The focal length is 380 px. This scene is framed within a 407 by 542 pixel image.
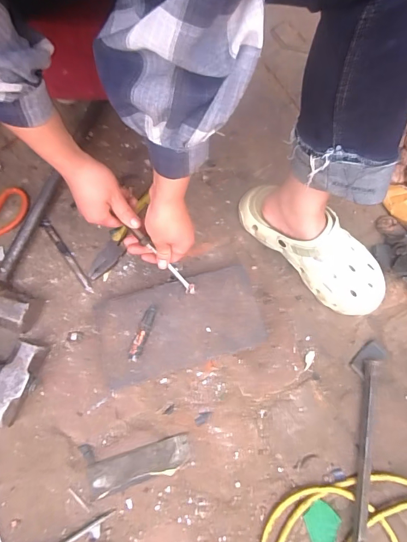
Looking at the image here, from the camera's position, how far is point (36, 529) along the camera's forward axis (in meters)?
0.520

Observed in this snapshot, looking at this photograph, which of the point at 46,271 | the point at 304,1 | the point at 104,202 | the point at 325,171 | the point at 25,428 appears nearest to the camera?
the point at 304,1

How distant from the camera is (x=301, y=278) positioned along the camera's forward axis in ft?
2.024

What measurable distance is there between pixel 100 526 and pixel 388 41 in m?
0.624

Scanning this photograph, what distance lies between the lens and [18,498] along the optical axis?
1.730ft

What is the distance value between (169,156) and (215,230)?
24.5 cm

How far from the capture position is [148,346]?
0.527 meters

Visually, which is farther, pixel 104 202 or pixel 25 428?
pixel 25 428

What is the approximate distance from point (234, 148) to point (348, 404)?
474 mm

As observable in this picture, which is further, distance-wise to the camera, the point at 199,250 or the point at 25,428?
the point at 199,250

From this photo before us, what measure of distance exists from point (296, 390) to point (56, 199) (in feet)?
1.590

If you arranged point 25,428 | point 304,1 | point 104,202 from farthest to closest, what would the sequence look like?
point 25,428, point 104,202, point 304,1

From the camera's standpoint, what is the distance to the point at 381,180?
0.422 metres

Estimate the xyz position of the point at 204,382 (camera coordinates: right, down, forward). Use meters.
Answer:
(0.002, 0.160, 0.577)

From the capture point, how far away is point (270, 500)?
1.765ft

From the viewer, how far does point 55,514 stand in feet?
1.719

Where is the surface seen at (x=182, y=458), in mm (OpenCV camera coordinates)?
(-27, 247, 544)

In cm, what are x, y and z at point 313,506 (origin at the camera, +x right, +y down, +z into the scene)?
(14.9, 31.0, 53.9)

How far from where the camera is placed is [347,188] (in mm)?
440

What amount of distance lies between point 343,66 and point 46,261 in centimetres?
49.9

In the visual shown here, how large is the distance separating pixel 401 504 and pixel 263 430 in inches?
7.95

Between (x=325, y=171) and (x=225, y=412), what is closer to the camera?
(x=325, y=171)

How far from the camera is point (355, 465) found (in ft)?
1.786
